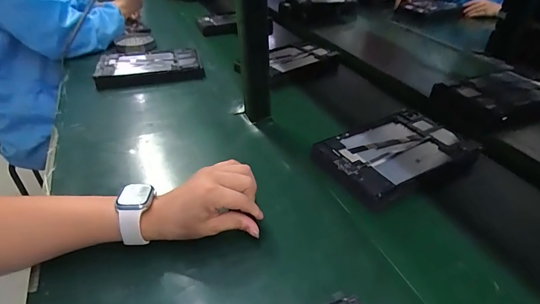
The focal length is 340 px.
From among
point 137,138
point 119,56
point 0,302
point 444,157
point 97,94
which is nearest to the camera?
point 444,157

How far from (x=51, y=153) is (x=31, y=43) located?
44.7 centimetres

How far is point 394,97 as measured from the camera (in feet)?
2.479

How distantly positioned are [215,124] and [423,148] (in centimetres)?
38.1

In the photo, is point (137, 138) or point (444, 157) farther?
point (137, 138)

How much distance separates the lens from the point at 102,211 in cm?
38.2

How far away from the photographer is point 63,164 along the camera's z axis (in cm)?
53.3

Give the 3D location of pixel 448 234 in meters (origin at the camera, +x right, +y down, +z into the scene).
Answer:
(0.236, 0.109, 0.445)

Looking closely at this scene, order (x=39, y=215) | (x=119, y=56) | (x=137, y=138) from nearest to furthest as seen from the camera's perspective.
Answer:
(x=39, y=215), (x=137, y=138), (x=119, y=56)

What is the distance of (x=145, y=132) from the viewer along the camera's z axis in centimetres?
63.1

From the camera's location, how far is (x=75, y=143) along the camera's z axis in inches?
22.72

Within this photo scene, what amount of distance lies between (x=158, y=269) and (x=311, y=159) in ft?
0.926

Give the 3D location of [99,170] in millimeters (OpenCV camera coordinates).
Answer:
(-268, 29, 526)

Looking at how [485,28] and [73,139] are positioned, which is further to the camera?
[485,28]

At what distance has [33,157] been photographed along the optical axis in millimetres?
984

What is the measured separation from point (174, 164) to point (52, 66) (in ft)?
1.876

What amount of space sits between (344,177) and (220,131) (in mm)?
257

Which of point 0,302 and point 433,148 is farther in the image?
point 0,302

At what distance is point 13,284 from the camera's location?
110.5 cm

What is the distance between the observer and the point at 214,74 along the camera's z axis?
0.844 meters

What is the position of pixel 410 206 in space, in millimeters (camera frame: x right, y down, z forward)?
(196, 77, 468)

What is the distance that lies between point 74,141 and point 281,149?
36.0cm

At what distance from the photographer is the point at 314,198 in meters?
0.489
